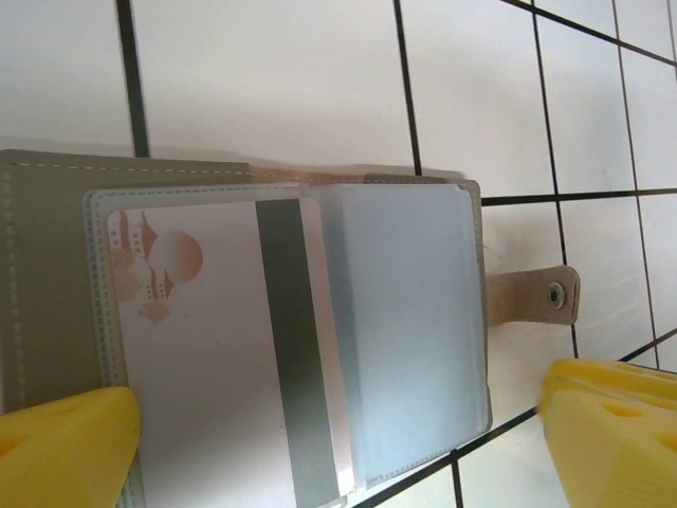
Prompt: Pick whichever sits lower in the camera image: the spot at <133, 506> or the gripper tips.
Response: the spot at <133, 506>

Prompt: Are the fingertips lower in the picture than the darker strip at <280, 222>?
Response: yes

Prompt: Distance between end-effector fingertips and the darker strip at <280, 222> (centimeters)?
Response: 5.4

